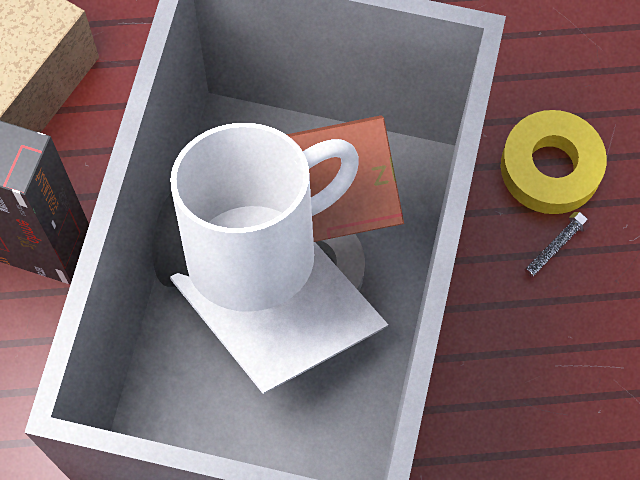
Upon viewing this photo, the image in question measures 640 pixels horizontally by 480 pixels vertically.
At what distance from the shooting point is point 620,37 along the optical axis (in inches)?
38.28

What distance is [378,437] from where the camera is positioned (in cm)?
86.7

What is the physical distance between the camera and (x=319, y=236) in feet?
2.622

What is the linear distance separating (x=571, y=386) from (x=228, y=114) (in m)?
0.302

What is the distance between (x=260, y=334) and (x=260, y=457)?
0.088 meters

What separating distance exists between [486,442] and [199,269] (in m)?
0.247

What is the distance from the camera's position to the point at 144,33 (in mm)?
971

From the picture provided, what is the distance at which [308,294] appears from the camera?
857 mm

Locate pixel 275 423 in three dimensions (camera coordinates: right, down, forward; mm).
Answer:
(-29, 119, 870)

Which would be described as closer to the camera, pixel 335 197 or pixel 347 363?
pixel 335 197

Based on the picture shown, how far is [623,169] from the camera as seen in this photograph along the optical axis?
0.936 metres

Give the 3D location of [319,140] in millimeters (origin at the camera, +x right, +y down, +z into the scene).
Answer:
(0, -59, 790)

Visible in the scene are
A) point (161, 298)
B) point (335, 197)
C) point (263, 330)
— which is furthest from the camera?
point (161, 298)

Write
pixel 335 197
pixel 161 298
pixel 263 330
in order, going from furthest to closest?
1. pixel 161 298
2. pixel 263 330
3. pixel 335 197

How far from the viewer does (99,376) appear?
0.798 meters

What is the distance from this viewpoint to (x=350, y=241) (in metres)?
0.893

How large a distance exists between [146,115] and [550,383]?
0.322 meters

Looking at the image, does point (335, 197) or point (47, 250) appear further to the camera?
point (47, 250)

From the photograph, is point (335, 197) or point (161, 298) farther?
point (161, 298)

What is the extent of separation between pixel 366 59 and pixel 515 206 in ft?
0.521

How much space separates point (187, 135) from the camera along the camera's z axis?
908 mm

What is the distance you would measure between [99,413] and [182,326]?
0.096 metres

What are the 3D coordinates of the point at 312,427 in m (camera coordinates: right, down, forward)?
(-0.005, 0.122, 0.869)
